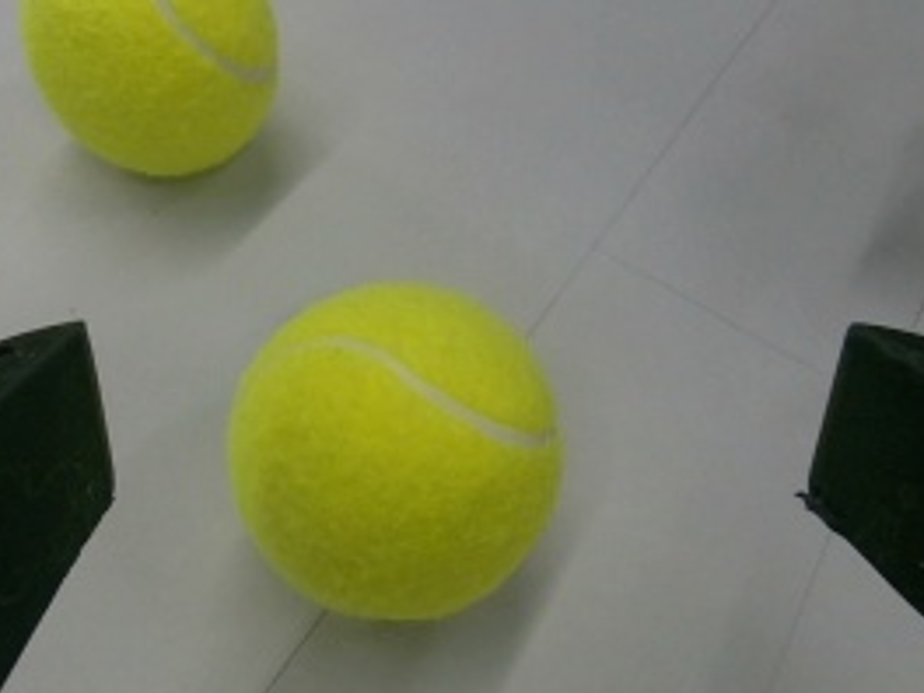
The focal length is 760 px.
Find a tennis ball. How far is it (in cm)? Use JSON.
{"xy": [393, 446], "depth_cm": 12.3}
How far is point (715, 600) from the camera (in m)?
0.179
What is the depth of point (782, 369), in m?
0.215
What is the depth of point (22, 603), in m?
0.076
